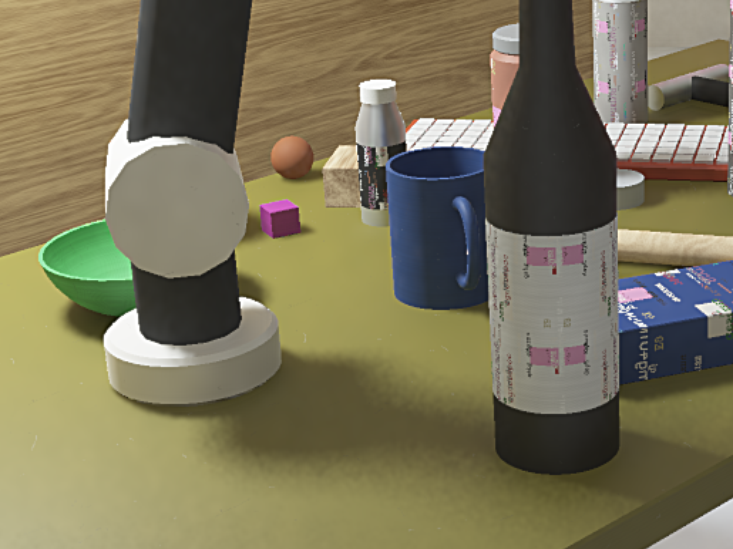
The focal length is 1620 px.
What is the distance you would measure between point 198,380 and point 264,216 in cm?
33.3

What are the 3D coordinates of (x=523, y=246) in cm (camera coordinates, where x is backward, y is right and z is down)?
(-90.6, 8.8, -1.6)

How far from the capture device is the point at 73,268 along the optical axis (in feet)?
4.165

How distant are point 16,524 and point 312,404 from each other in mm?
213

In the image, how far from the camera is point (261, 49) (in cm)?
170.7

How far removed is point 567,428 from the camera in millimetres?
941

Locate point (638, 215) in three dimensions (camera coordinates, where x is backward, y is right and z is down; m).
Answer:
(-1.363, 0.230, -0.050)

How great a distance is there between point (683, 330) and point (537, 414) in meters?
0.165

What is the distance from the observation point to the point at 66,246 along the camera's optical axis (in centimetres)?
127.3

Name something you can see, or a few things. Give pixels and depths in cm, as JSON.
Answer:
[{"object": "block", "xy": [279, 218], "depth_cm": 136.4}, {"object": "mug", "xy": [439, 228], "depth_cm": 117.5}, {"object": "bottle", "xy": [551, 245], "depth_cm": 90.0}]

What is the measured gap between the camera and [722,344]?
42.08 inches

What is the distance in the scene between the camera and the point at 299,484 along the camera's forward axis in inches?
37.97

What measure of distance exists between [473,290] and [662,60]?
743mm

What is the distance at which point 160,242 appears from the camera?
103.8cm

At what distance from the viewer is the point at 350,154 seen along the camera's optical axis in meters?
1.455
